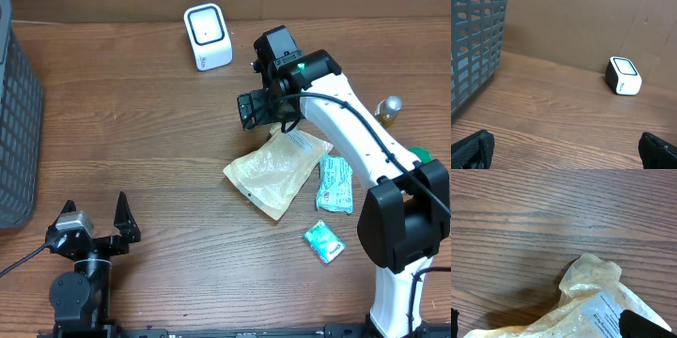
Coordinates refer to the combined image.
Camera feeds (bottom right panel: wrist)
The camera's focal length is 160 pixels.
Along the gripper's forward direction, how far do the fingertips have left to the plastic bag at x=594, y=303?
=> around 4.8 cm
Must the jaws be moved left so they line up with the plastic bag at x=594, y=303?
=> no
